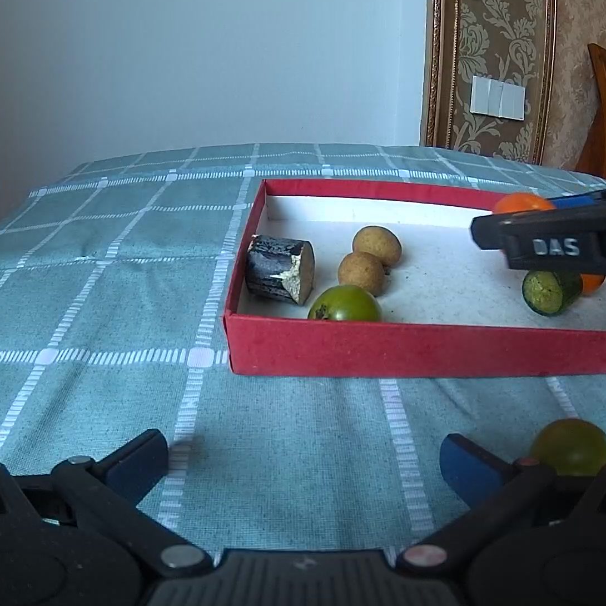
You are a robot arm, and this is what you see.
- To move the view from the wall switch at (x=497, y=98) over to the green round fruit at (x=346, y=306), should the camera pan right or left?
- Left
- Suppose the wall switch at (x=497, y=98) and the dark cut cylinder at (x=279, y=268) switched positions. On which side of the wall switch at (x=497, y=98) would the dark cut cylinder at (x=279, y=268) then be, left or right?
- Right
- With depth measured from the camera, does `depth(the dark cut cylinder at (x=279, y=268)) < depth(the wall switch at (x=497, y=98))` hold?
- Yes
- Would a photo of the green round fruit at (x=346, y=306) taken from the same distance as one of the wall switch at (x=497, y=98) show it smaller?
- Yes
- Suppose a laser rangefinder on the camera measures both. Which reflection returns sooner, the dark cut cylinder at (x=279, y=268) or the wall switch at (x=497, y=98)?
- The dark cut cylinder
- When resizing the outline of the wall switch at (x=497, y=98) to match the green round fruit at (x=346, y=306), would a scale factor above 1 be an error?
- Yes
